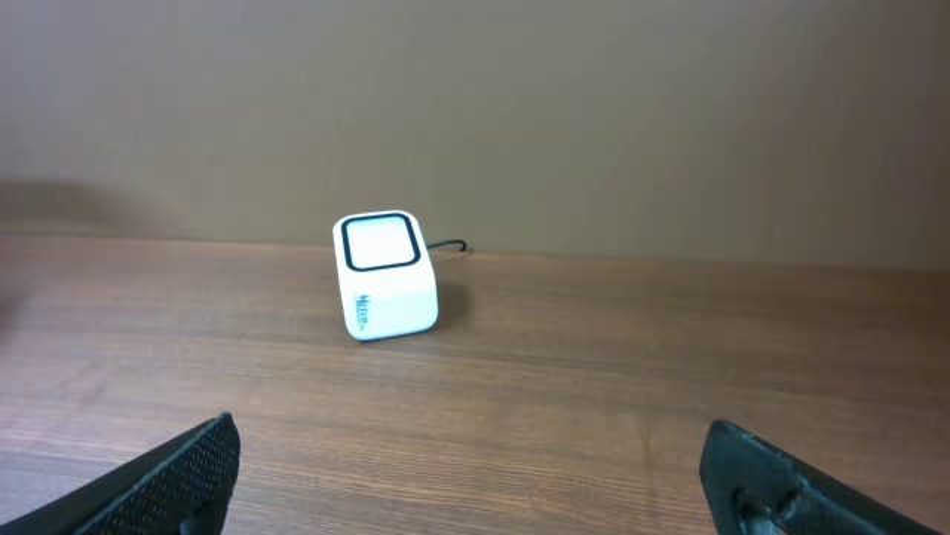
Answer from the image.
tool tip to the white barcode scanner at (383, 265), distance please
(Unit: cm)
37.7

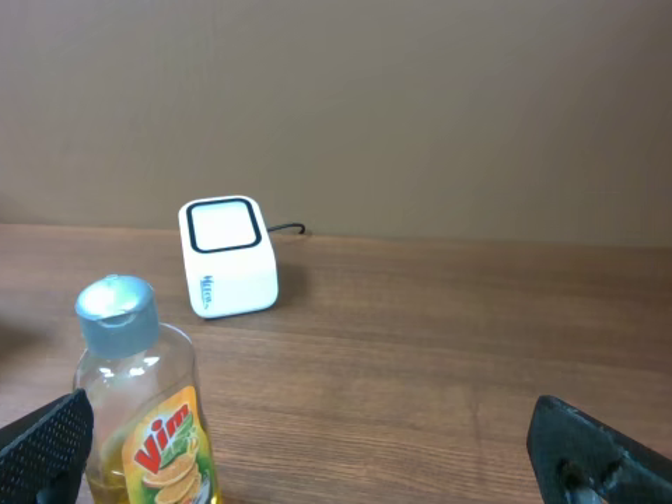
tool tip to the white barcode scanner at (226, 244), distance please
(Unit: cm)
38.2

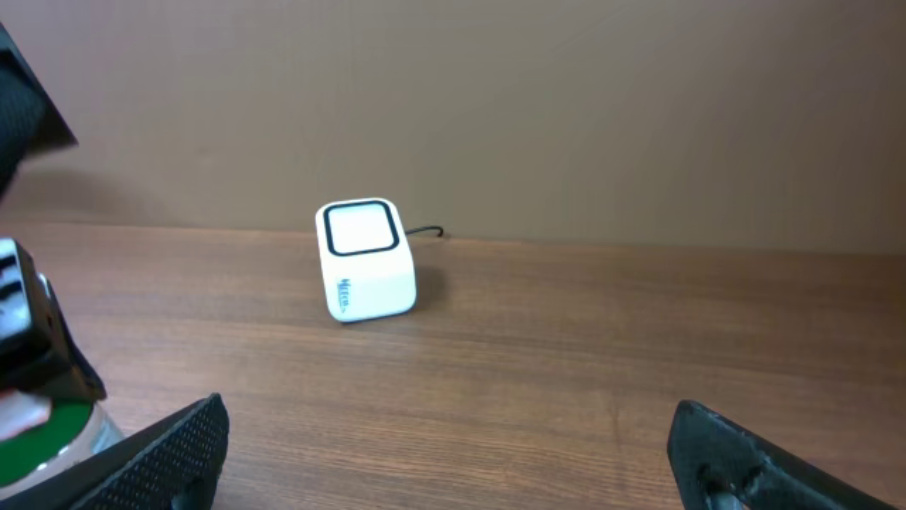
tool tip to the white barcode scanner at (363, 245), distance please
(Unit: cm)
38.1

